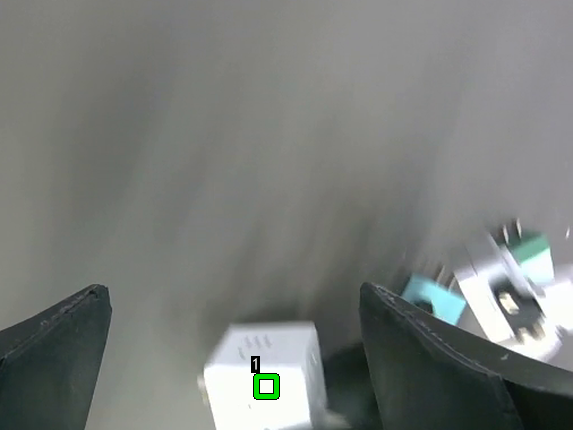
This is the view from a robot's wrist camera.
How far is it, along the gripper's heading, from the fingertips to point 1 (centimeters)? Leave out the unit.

1.4

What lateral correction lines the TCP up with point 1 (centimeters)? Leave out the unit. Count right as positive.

1.9

